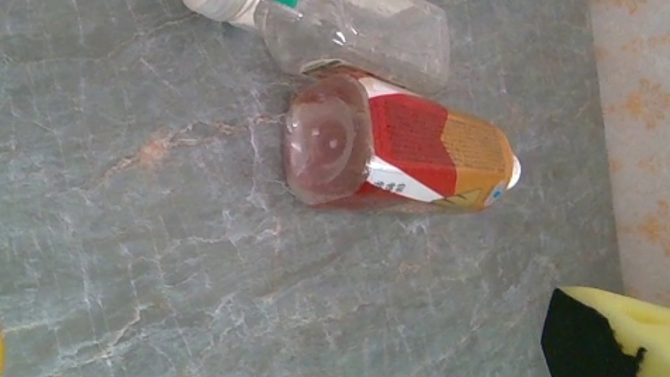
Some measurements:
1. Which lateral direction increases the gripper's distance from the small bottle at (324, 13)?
left
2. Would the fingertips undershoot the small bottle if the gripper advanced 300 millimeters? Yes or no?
no
